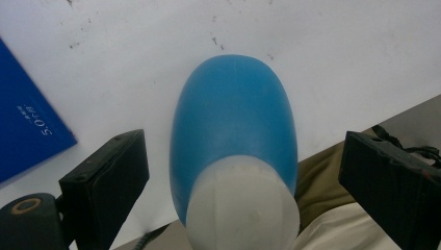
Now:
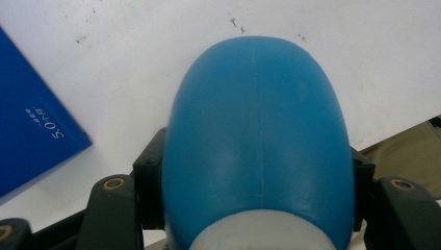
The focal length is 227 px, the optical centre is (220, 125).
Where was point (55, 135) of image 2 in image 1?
[44, 132]
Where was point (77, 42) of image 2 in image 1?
[70, 47]
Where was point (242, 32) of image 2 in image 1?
[222, 50]
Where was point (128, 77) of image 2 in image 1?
[117, 82]
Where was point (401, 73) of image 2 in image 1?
[347, 90]
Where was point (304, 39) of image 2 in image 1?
[272, 58]
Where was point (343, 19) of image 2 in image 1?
[303, 45]
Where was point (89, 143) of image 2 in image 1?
[75, 141]
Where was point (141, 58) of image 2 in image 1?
[131, 66]
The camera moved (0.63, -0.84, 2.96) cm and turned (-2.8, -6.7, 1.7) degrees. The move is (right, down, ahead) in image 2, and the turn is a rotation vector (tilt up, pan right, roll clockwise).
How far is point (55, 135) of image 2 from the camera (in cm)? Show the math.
Match in image 1: (44, 132)
Lens distortion: small
Corrected for the turn = (44, 132) rotated by (2.8, 6.7, -1.7) degrees = (83, 125)
Disparity in x = 83 - 55 = 28 px
Pixels from centre = 83 - 220 = -137 px
Depth = (focal length * move right - pixels from centre * move ahead) / disparity = (227 * 0.63 - (-137) * 2.96) / 28 = (143.01 - (-405.52)) / 28 = 548.53 / 28 = 19.6 cm
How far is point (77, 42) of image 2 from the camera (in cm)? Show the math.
Match in image 1: (70, 47)
Lens distortion: small
Corrected for the turn = (70, 47) rotated by (2.8, 6.7, -1.7) degrees = (101, 44)
Disparity in x = 101 - 77 = 24 px
Pixels from centre = 101 - 220 = -119 px
Depth = (focal length * move right - pixels from centre * move ahead) / disparity = (227 * 0.63 - (-119) * 2.96) / 24 = (143.01 - (-352.24)) / 24 = 495.25 / 24 = 20.6 cm
